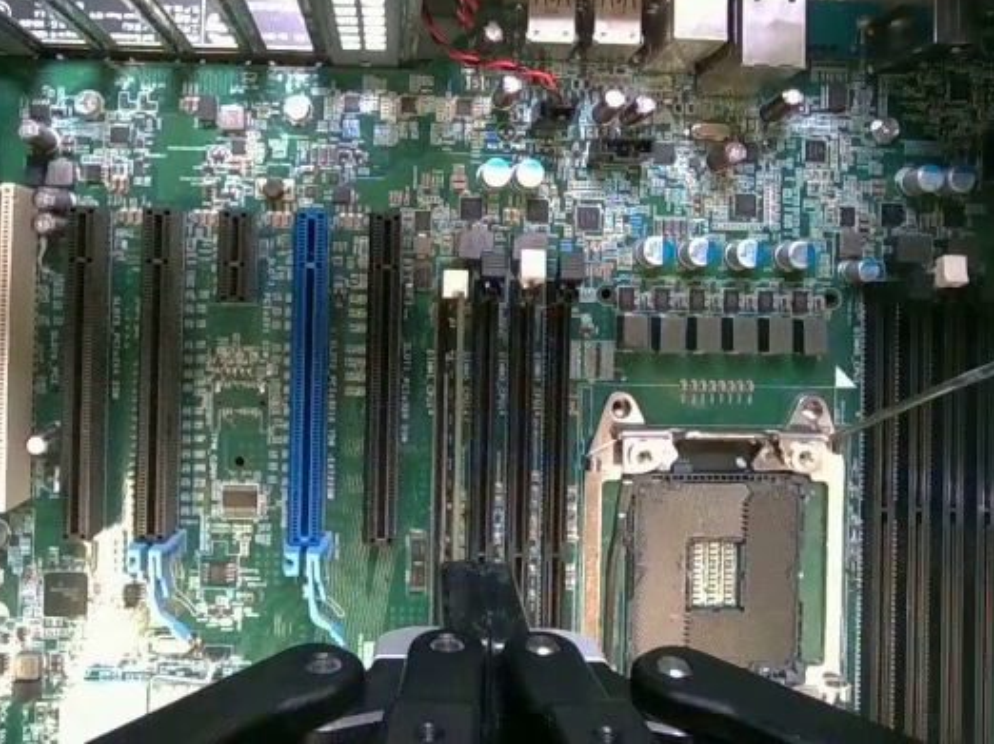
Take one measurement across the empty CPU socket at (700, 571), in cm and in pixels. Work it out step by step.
Physical span ~ 5.0 cm
Endpoints: (627, 571), (798, 571)
Span in the image = 798 - 627 = 171 px
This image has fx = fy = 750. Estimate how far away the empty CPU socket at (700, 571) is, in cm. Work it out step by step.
Distance = focal length * physical span / span in the image = 750 * 5.0 / 171 = 21.9 cm
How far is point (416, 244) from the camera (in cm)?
21.3
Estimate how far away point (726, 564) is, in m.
0.213
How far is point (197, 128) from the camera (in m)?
0.211
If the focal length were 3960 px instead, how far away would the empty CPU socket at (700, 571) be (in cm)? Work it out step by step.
Distance = focal length * physical span / span in the image = 3960 * 5.0 / 171 = 115.8 cm
